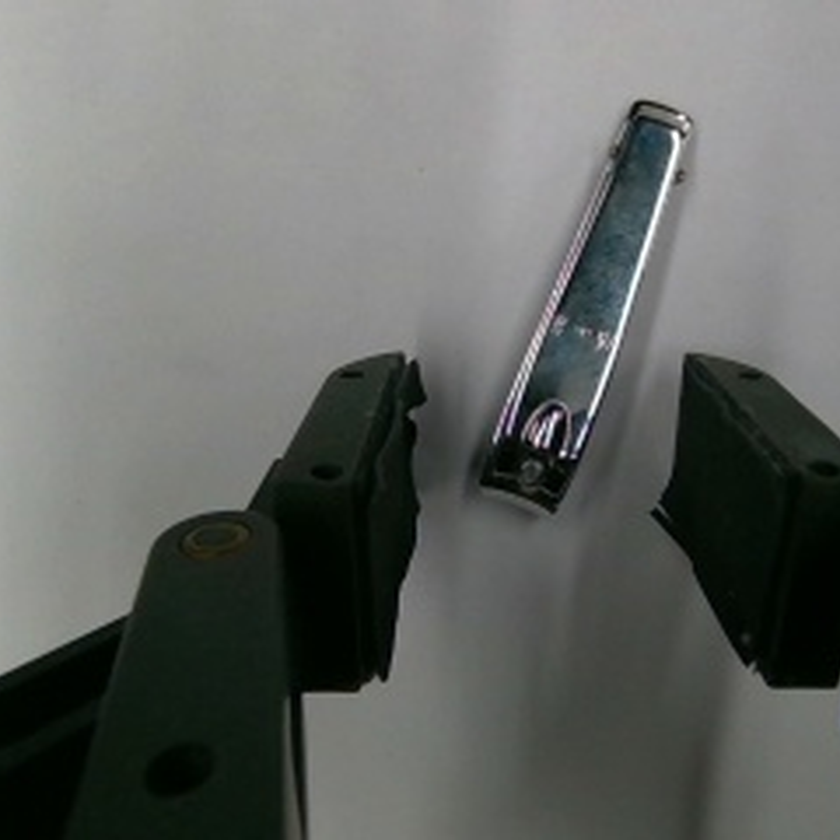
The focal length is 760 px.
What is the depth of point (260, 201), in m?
0.108
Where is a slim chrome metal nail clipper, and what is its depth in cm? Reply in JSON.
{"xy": [586, 316], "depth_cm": 10.1}
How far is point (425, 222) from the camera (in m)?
0.108
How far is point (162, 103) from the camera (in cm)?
10.6
